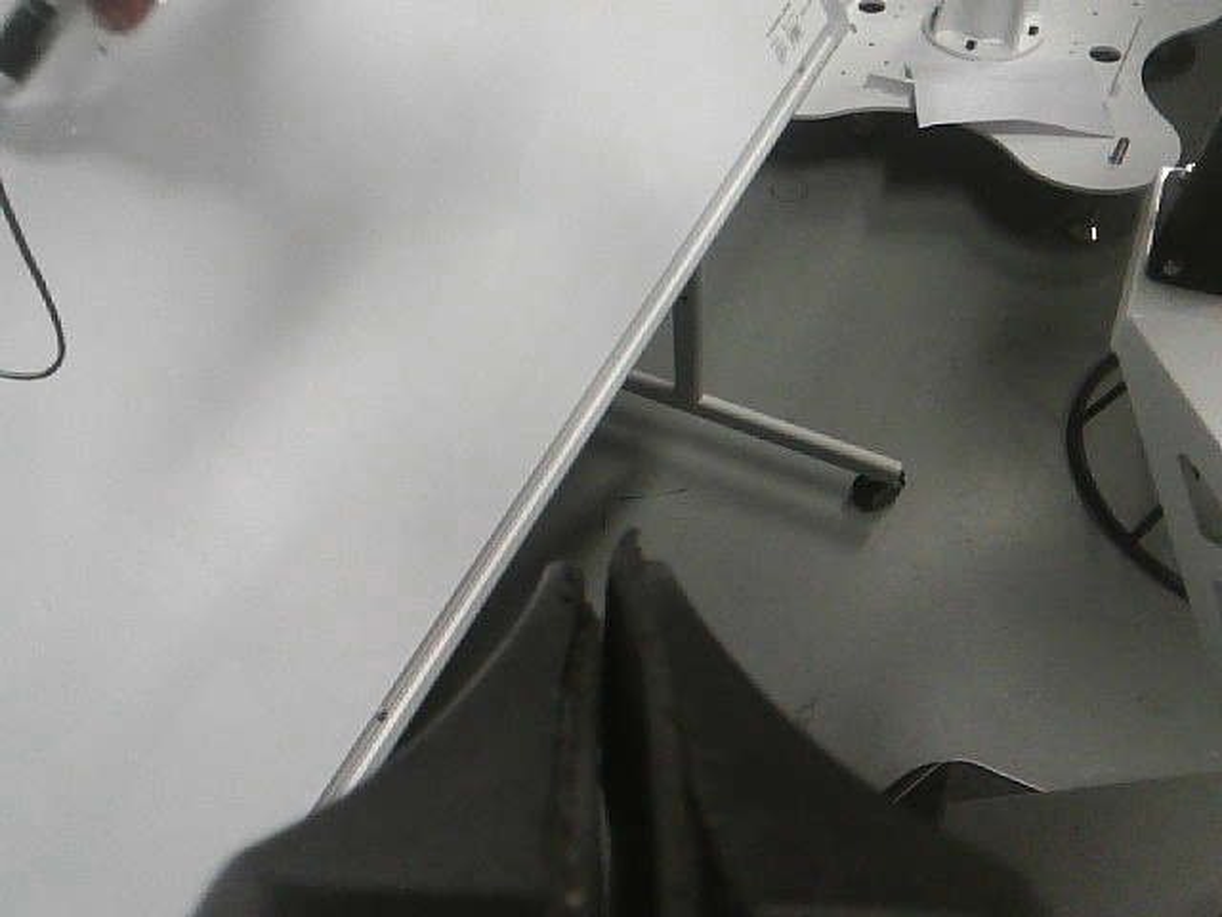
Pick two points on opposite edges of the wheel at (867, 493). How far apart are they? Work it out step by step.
Physical size ≈ 6.6 cm
Opposite edges: (850, 493), (898, 493)
Apparent size = 898 − 850 = 48 px
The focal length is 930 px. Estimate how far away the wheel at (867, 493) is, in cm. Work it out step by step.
Distance = focal length × physical size / apparent size = 930 × 6.6 / 48 = 127.9 cm
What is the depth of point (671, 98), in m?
0.575
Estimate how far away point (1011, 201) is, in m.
1.721
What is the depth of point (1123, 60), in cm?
174.3
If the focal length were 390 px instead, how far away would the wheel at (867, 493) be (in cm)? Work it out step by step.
Distance = focal length × physical size / apparent size = 390 × 6.6 / 48 = 53.6 cm
